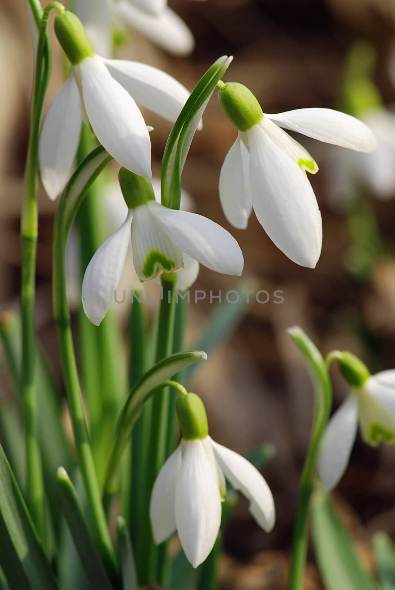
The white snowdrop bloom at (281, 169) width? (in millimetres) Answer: 21
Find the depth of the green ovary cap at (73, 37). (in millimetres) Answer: 127
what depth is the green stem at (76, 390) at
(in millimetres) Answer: 136
